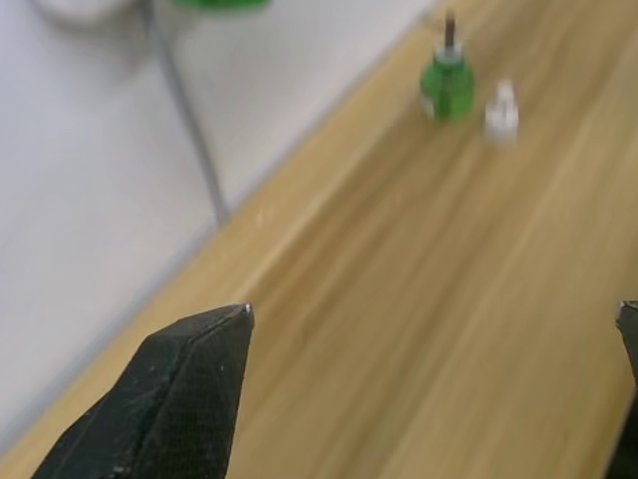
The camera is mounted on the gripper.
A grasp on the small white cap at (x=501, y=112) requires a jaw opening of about 2.8 cm.
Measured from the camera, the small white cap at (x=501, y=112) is 44.5 cm away.
